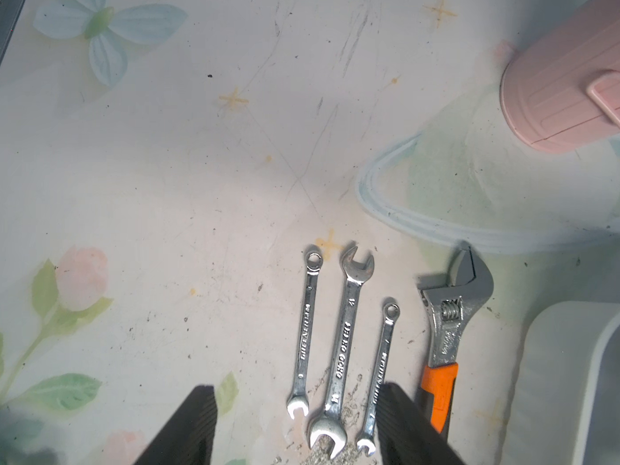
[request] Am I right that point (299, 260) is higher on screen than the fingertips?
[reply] Yes.
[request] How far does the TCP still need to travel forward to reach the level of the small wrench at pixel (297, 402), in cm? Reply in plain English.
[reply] Depth-wise, along the approach, the small wrench at pixel (297, 402) lies in front of the fingers by 8.2 cm.
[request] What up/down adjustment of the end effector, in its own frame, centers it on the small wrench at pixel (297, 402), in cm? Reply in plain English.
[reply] For the arm to point straight at the small wrench at pixel (297, 402), its up/down shift in the gripper frame is 13.8 cm down.
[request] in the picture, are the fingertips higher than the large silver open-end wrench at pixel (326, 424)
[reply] Yes.
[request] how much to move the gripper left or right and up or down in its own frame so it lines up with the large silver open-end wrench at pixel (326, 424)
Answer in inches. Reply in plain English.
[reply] The sideways and vertical offset from the gripper's axis to the large silver open-end wrench at pixel (326, 424) is 0.9 in right and 5.9 in down.
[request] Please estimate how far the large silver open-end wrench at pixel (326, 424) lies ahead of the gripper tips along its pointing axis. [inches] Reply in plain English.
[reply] The forward offset of the large silver open-end wrench at pixel (326, 424) from the gripper's fingertips along the gripper's pointing direction is 2.9 in.
